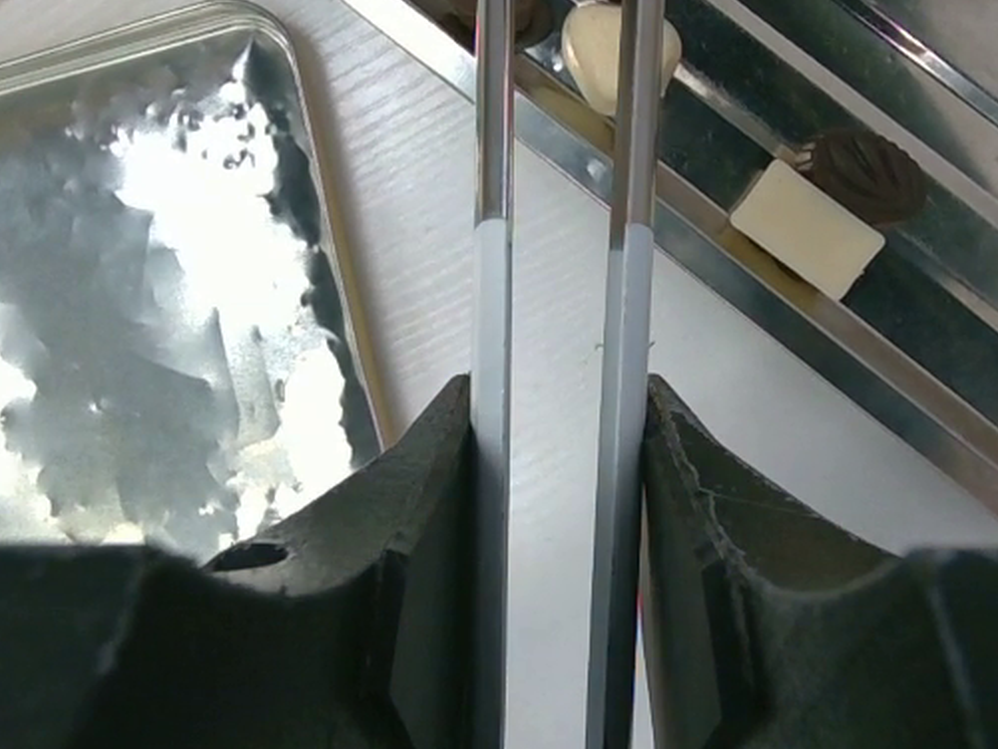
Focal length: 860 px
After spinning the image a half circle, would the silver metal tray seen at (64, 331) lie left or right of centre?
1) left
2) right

2

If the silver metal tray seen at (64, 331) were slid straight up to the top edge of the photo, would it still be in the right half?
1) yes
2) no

2

